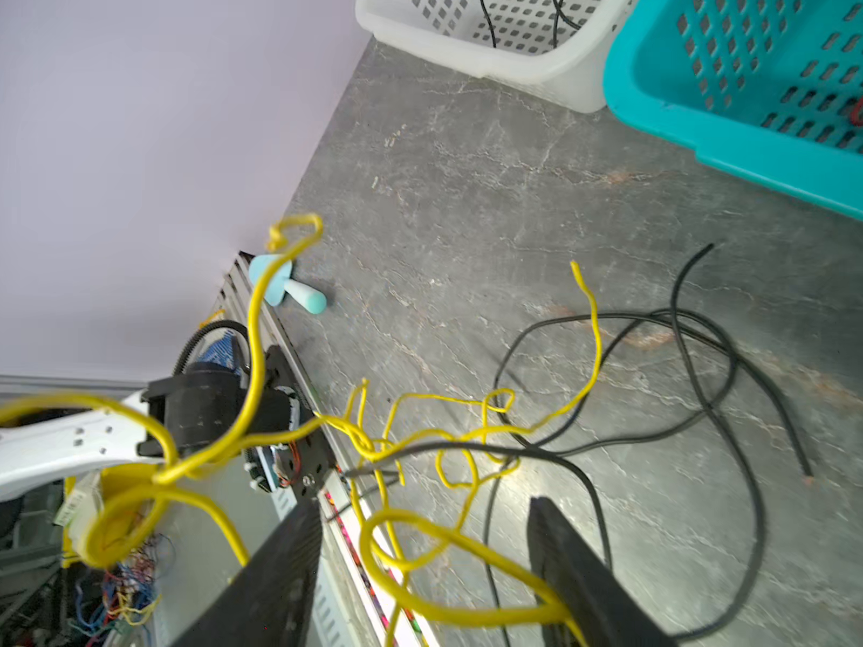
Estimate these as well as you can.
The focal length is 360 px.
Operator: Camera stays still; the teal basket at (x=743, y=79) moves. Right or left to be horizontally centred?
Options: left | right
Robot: left
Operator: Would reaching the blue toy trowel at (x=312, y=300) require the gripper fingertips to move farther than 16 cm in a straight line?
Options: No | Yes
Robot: Yes
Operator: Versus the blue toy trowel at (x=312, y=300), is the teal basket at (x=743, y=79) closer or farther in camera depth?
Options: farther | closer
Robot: closer
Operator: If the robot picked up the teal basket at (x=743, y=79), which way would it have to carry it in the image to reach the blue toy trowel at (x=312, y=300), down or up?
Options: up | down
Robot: down
